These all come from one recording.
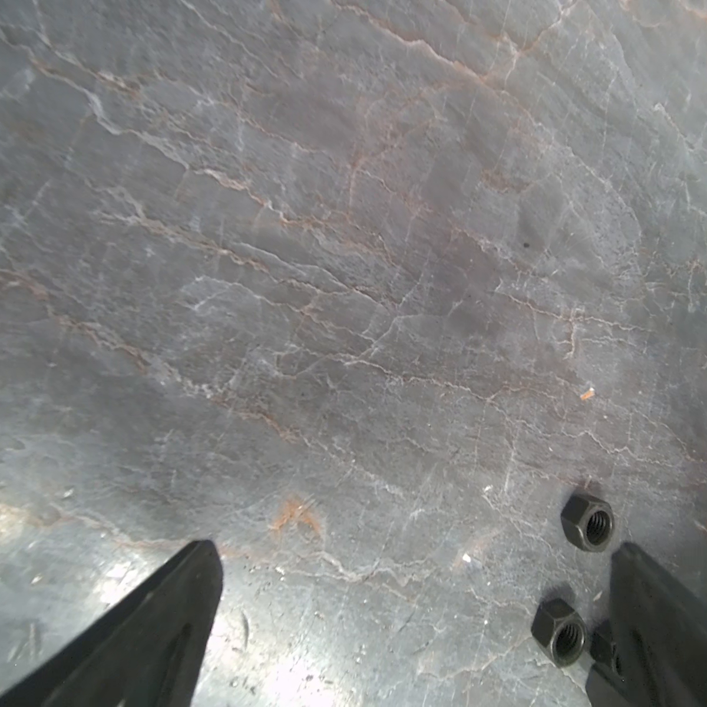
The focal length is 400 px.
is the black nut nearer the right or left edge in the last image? right
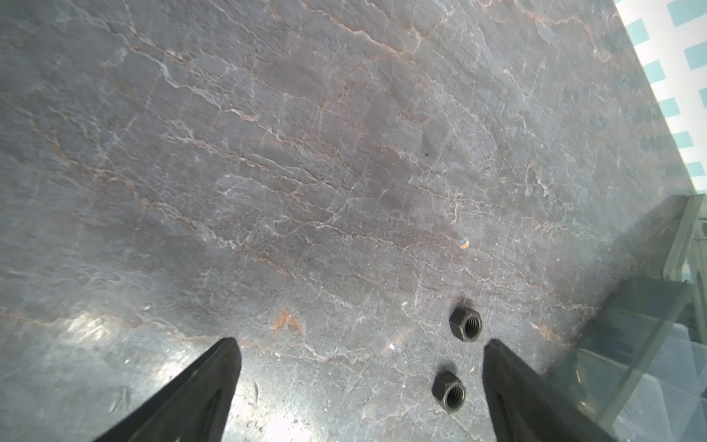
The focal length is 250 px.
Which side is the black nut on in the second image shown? right
